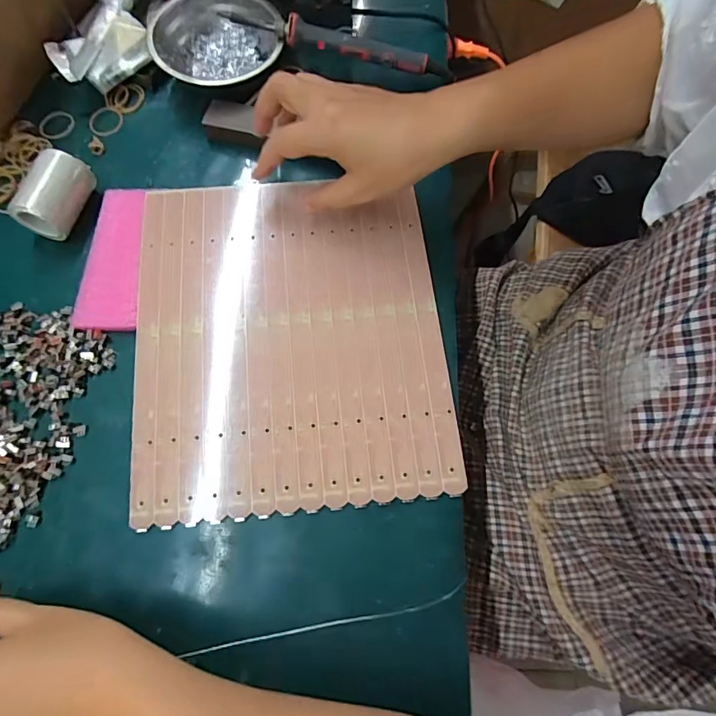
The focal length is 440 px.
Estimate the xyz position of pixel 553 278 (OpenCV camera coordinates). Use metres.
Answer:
(0.209, -0.085, 0.472)

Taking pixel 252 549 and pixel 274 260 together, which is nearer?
pixel 252 549

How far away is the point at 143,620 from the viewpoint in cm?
29.2

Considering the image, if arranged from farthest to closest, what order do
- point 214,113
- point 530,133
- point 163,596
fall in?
point 214,113, point 530,133, point 163,596

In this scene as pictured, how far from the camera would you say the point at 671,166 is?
0.992 feet

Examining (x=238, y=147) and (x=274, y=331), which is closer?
(x=274, y=331)

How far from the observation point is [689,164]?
0.950 feet

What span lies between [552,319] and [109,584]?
444 mm

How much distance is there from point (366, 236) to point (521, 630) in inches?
14.96

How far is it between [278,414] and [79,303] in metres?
0.20

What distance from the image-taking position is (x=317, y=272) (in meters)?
0.37

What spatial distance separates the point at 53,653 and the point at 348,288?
295 mm

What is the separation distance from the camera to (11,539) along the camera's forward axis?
12.10 inches

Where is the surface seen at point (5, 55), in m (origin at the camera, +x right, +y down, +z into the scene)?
(-0.338, -0.290, 0.422)

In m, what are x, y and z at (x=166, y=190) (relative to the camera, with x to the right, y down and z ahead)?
(-0.173, -0.152, 0.398)

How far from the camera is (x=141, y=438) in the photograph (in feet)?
1.07

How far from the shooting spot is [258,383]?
0.34 metres

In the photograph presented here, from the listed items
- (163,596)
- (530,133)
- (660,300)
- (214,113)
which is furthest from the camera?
(214,113)

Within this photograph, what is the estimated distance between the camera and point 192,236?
0.38 metres

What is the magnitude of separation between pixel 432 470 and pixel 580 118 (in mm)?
283

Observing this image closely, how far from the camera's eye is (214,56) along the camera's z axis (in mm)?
459

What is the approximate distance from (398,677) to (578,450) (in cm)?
21.4

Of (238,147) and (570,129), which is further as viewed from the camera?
(238,147)
